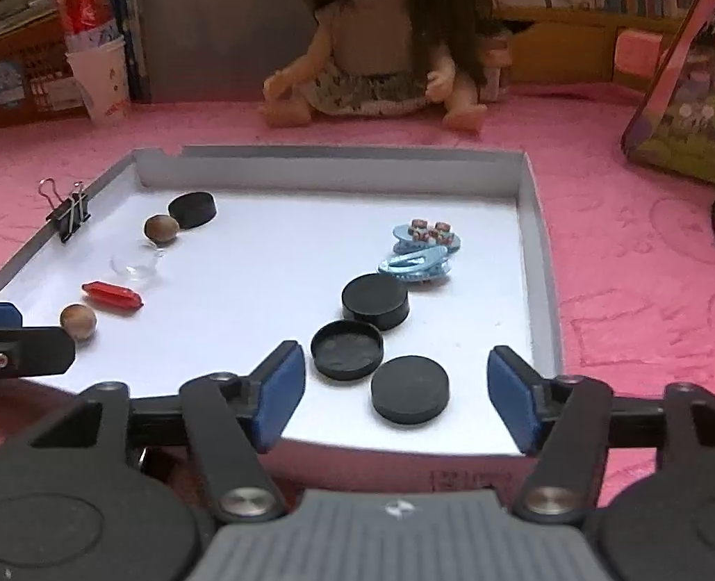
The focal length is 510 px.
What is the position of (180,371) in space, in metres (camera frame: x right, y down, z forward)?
(-0.086, 0.041, 0.240)

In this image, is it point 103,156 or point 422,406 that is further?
point 103,156

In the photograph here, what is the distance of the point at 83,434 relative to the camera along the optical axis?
8.1 cm

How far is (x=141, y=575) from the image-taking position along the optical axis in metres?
0.046

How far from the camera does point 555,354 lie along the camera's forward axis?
0.610 ft

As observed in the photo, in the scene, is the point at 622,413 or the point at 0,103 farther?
the point at 0,103

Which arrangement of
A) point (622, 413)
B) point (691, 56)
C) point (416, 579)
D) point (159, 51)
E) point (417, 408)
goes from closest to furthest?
point (416, 579), point (622, 413), point (417, 408), point (691, 56), point (159, 51)

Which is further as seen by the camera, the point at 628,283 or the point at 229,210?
the point at 229,210

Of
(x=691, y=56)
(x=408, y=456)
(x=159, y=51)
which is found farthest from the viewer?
(x=159, y=51)

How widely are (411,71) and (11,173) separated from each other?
17.63 inches

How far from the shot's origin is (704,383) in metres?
0.200

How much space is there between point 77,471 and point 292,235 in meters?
0.267

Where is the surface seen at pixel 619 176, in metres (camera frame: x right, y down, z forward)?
(0.200, -0.084, 0.353)

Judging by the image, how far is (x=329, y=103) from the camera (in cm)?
47.5

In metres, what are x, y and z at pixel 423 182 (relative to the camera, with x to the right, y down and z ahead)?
(0.044, -0.072, 0.341)

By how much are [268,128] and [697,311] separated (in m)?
0.399

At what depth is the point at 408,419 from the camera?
0.207 m

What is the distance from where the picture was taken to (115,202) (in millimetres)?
361

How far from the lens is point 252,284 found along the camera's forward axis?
287mm

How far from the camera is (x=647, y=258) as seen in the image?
0.275m

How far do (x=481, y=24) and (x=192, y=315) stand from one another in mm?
380

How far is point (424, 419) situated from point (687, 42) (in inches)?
12.41

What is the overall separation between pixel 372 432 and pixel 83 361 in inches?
6.20
